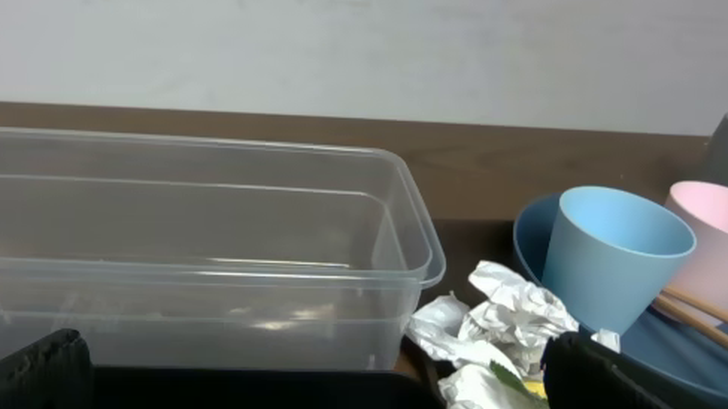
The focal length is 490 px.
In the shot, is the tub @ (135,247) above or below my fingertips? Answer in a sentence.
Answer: The tub @ (135,247) appears above the fingertips in the shot.
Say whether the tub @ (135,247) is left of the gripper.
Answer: Yes
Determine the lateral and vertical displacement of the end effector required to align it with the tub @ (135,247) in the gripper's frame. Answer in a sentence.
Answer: The alignment correction needed for the tub @ (135,247) in the gripper's own frame is 13.4 cm left and 12.4 cm down.
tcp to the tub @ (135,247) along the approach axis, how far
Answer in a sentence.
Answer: The tub @ (135,247) lies ahead of the gripper tips, along the gripper axis, by 23.0 cm.
